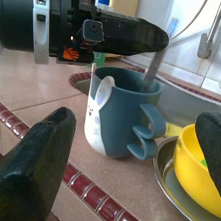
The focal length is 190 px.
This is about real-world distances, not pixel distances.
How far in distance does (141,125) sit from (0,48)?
137 mm

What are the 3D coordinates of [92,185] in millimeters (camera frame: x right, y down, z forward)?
(-18, 75, 188)

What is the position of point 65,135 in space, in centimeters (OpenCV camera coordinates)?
(-2.0, 1.1, 8.4)

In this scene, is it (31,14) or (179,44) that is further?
(179,44)

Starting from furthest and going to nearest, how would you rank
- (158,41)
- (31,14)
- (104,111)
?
1. (104,111)
2. (158,41)
3. (31,14)

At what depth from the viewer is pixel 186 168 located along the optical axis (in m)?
0.167

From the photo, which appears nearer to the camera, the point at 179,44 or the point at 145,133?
the point at 145,133

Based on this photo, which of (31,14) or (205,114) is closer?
(205,114)

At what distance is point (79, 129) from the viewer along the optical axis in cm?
26.8

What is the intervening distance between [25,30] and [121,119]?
0.362 feet

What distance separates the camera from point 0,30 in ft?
0.424

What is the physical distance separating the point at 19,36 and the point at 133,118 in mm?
118

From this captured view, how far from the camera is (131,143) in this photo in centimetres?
20.2

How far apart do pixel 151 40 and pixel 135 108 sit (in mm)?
65

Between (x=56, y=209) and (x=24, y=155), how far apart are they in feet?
0.654

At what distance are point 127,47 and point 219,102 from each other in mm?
454

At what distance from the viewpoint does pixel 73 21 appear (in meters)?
0.136

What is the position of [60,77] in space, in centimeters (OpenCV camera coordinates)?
(-11.6, -7.7, 43.7)

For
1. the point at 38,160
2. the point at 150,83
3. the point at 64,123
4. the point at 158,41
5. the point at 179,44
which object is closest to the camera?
the point at 38,160

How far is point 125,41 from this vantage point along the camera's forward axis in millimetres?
155

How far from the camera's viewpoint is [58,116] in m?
0.086

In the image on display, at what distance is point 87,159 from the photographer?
0.717ft

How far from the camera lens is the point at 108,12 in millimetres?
146
